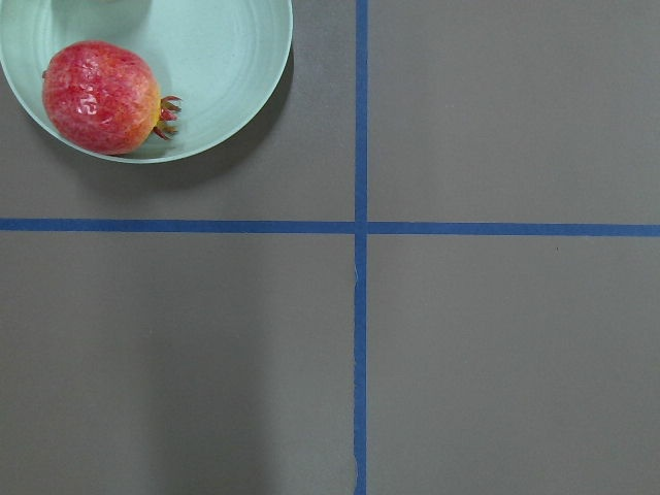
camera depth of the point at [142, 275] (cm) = 38.5
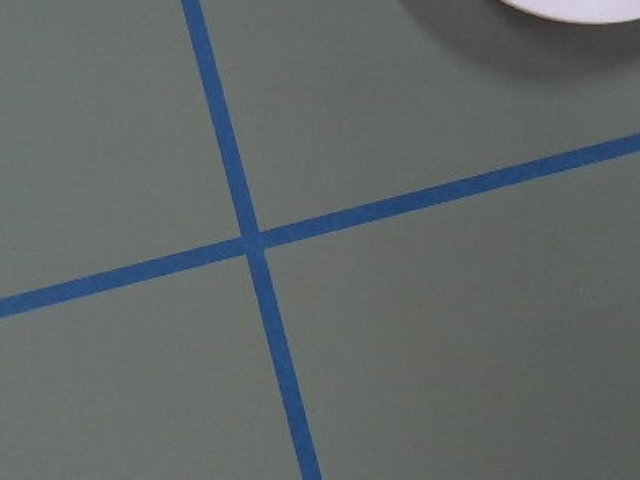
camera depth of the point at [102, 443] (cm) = 40.9
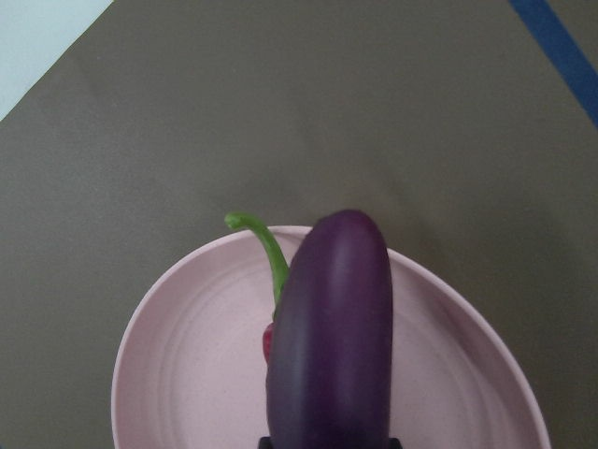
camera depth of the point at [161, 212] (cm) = 24.3
